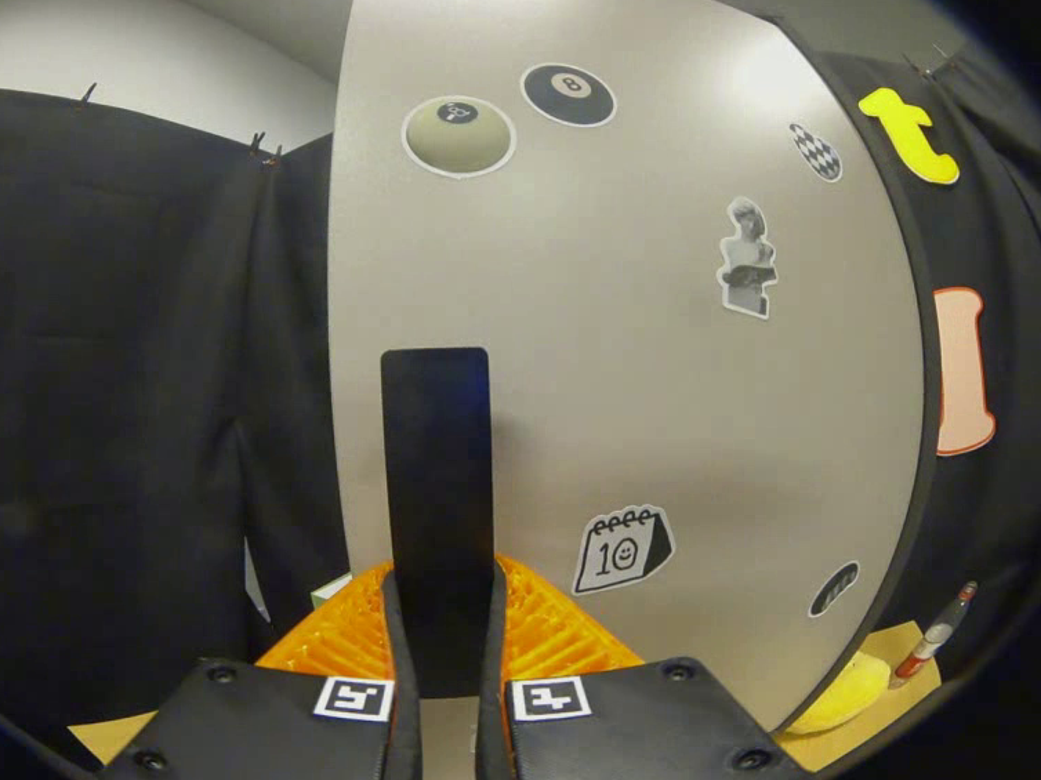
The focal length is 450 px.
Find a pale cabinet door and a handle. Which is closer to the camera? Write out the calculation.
Pale cabinet door: at (668, 387), depth: about 15.6 cm
Handle: at (434, 470), depth: about 11.9 cm
Depths: 11.9 < 15.6
Closer: handle
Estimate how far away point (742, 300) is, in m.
0.16
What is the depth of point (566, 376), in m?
0.15
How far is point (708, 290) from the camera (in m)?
0.16
